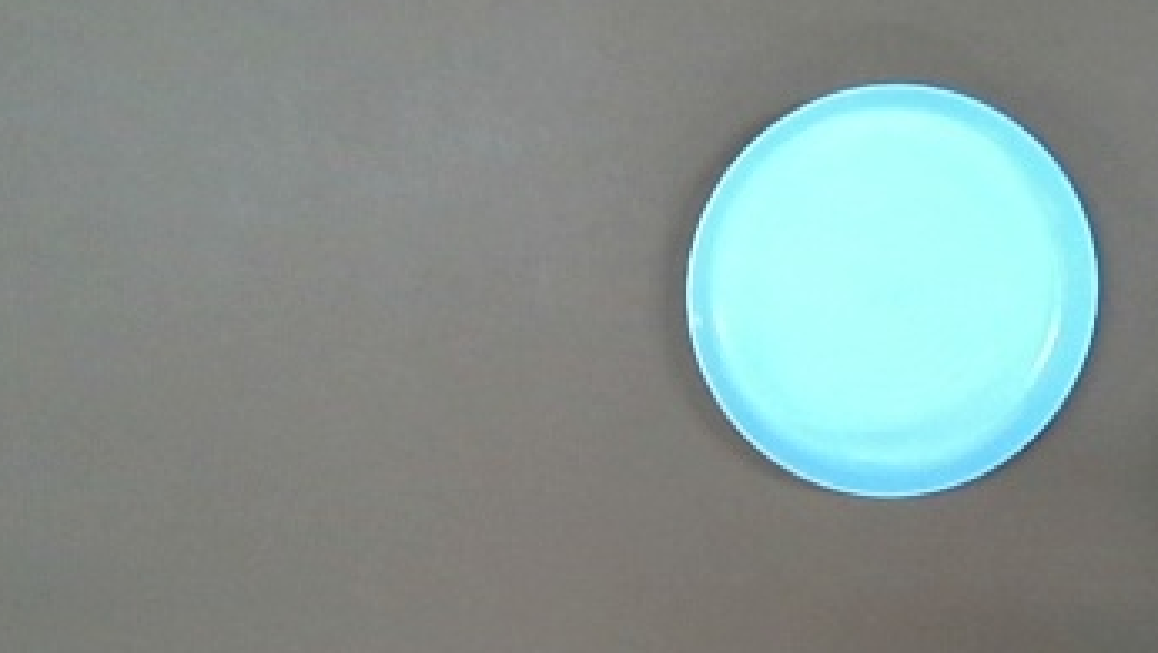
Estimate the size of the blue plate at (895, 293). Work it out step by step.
Real size ~ 18.7 cm
Opposite edges: (745, 437), (1038, 144)
Size in the image = sqrt((1038 - 745)**2 + (437 - 144)**2) = 414 px
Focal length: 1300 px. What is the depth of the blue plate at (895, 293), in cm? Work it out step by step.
Distance = focal length * real size / size in the image = 1300 * 18.7 / 414 = 58.7 cm
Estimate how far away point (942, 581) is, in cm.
62.9
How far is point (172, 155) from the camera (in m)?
0.607
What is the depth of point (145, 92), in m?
0.602
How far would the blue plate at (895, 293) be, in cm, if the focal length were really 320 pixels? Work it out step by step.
Distance = focal length * real size / size in the image = 320 * 18.7 / 414 = 14.5 cm
